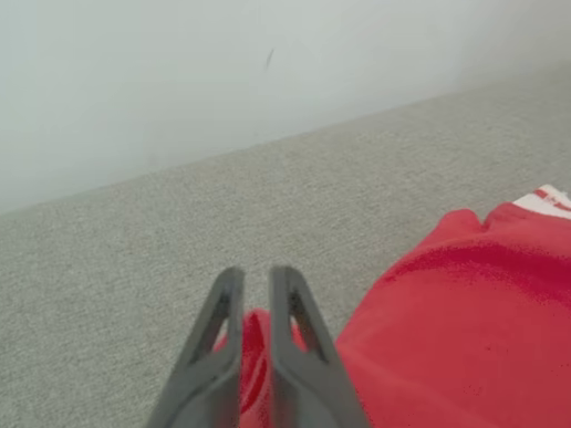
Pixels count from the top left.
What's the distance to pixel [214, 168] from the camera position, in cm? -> 34.9 centimeters
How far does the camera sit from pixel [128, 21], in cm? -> 43.2 centimeters
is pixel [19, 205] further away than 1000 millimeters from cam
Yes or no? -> No
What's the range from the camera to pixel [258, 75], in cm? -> 50.4 centimeters
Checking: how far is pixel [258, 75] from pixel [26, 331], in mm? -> 344 millimeters
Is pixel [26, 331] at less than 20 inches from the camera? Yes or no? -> Yes
